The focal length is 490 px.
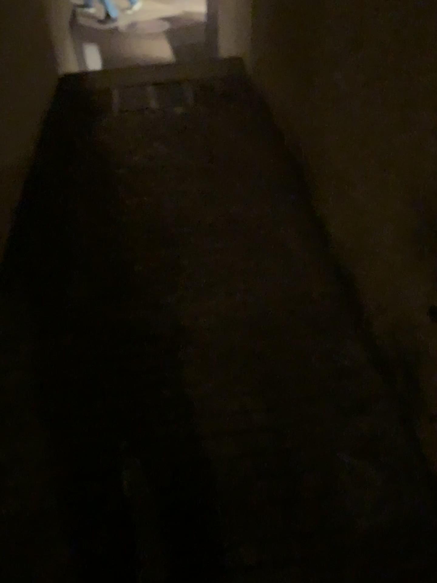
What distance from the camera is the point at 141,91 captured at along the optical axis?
3217 millimetres

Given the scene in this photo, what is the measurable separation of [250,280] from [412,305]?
0.69 metres

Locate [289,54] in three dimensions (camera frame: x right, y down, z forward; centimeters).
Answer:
(31, -101, 214)

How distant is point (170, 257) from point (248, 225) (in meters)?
0.37

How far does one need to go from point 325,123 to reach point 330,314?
2.26 feet

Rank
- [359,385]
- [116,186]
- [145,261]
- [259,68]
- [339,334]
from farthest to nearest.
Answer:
1. [259,68]
2. [116,186]
3. [145,261]
4. [339,334]
5. [359,385]

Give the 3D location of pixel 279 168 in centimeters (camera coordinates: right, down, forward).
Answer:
(31, -57, 240)

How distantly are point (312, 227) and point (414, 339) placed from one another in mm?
854

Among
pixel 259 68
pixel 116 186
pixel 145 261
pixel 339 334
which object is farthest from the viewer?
pixel 259 68

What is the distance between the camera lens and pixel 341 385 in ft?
4.85

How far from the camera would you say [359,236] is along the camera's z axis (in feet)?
5.11

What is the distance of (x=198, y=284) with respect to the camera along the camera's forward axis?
1.83 meters

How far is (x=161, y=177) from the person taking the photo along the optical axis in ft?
7.84

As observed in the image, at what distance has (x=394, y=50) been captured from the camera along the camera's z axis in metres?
1.17

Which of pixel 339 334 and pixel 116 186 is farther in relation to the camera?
pixel 116 186

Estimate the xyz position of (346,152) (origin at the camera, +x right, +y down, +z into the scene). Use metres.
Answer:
(0.42, -0.43, 1.60)

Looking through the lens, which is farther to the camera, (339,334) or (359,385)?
(339,334)

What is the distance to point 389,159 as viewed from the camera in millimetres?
1275

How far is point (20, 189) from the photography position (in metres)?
2.29

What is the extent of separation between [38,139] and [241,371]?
1902mm

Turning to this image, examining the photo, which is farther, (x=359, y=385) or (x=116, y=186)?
(x=116, y=186)

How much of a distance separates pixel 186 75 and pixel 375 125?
2.38 m

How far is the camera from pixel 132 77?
3398 mm
